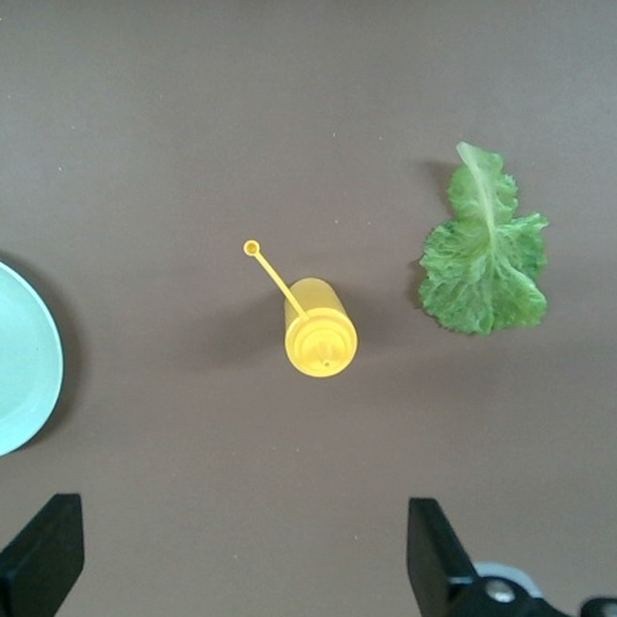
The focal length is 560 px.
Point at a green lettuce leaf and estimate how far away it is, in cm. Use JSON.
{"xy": [481, 262], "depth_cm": 47.5}
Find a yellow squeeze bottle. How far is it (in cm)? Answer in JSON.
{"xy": [319, 341], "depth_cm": 35.6}
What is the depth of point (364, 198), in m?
0.48
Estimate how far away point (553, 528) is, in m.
0.55
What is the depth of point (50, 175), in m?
0.48
